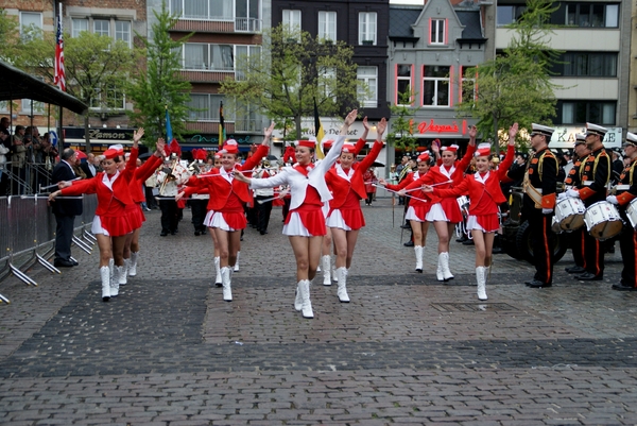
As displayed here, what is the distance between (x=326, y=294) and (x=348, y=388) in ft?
14.3

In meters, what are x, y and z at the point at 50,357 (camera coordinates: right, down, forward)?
(-2.46, 1.32, 6.91)

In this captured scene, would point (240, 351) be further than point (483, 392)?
Yes

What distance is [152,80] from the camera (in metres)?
37.1

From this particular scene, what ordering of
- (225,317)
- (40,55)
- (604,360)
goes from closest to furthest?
(604,360), (225,317), (40,55)

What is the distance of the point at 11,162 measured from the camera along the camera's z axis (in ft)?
55.9

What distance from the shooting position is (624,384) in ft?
20.1

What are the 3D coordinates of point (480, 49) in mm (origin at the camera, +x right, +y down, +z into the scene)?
(10045, -10144, 46750)

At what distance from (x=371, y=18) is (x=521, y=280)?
123 ft

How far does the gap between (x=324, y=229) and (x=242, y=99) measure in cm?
3237

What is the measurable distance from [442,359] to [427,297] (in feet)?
10.4

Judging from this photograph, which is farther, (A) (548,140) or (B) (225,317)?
(A) (548,140)

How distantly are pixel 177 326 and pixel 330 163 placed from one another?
248 cm

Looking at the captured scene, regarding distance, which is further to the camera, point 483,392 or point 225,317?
point 225,317

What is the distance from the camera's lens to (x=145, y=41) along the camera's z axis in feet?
124

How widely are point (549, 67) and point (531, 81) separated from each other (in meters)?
6.81

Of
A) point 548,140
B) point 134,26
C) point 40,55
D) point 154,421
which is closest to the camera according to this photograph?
point 154,421

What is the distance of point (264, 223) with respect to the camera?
781 inches

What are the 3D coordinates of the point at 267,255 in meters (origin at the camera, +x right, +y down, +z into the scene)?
(-1.02, 0.84, 14.95)

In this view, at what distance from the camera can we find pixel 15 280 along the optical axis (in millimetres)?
11430

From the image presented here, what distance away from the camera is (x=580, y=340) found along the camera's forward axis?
7.61 meters

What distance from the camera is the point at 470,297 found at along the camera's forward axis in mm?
9992

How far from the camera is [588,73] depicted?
47406 millimetres
